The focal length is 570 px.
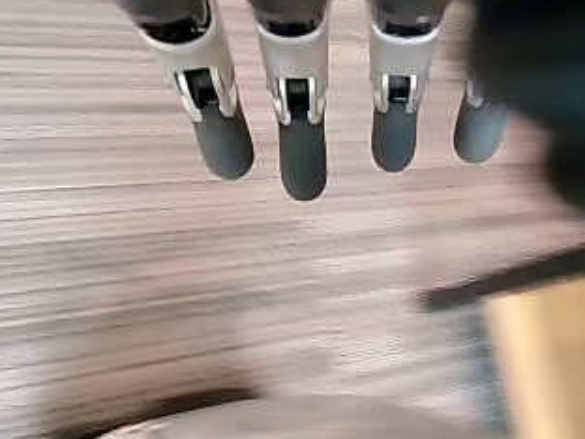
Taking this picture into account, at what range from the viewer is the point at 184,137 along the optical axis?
55.9 centimetres

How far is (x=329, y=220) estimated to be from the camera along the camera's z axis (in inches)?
22.66

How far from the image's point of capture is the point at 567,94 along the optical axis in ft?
0.168

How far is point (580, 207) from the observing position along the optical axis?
0.057 m

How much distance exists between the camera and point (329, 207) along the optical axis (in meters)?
0.579

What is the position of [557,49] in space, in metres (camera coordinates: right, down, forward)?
(0.024, -0.015, 0.050)

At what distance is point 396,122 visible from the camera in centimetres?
16.1

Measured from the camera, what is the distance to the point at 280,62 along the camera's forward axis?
13.7 centimetres

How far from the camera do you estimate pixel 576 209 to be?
58 mm

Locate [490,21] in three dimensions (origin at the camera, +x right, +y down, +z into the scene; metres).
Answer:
(0.020, -0.019, 0.056)

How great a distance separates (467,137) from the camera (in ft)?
0.479
